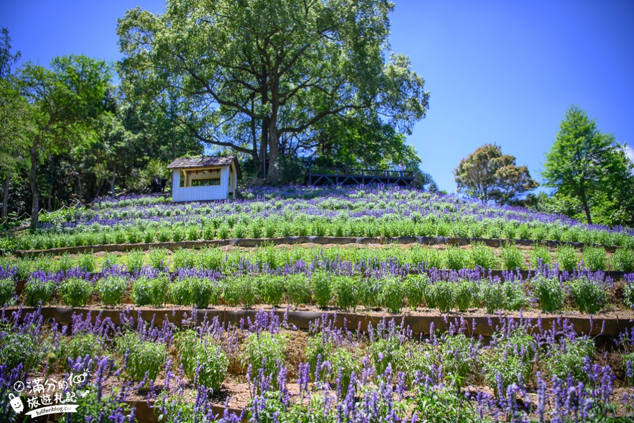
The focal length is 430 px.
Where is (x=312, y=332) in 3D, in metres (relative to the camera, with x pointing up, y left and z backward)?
(-1.68, 0.07, -5.91)

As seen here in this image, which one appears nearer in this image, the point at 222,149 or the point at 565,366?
the point at 565,366

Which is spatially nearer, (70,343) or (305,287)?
(70,343)

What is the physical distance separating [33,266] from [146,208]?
1280 cm

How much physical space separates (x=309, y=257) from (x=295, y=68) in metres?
29.0

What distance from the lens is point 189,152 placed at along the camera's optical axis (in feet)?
112

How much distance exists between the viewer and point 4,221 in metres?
19.1

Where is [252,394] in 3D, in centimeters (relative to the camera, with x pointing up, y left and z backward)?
(-179, 64, -416)

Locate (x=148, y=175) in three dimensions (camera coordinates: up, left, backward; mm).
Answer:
(2986, 13959, -35156)

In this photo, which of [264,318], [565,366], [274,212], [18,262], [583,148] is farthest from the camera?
[583,148]

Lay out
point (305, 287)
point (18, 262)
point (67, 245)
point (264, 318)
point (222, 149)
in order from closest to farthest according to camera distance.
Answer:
point (264, 318) < point (305, 287) < point (18, 262) < point (67, 245) < point (222, 149)

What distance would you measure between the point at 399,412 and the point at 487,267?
5.37 metres

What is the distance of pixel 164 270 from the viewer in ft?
27.7

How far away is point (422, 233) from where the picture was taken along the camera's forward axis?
472 inches

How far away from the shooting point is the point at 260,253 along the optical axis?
8.73 metres

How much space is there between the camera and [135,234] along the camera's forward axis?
1354cm

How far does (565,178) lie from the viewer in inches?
1063

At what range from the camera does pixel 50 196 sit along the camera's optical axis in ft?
101

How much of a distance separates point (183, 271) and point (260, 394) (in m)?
3.83

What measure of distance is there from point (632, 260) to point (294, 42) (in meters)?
24.7

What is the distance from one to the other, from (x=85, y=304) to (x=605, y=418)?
7327 millimetres

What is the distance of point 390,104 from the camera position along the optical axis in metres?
30.7

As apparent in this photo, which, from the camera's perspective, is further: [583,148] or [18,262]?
[583,148]
